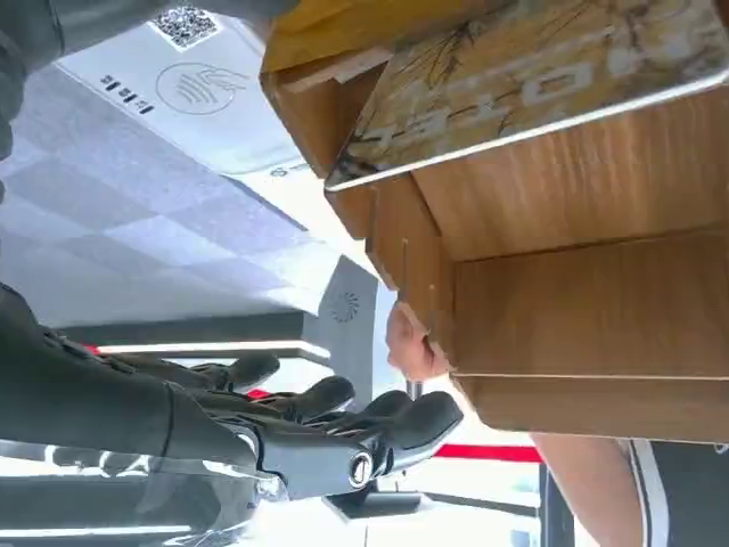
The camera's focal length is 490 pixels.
Find the depth of the spot at column 584, row 426. Tell me briefly. Approximately 20 centimeters.
dist the card near column 531, row 80 to the spot at column 584, row 426? Tell me briefly. The distance is about 17 centimeters.
Find the distance between the card near column 531, row 80 and the camera. Tell me briefly. The depth is 8 centimeters.
Check if the spot at column 248, row 114 is closer to camera than the spot at column 725, row 261. Return a boolean. false
Is the spot at column 524, row 210 less than 40 centimeters from the camera? Return a boolean. true
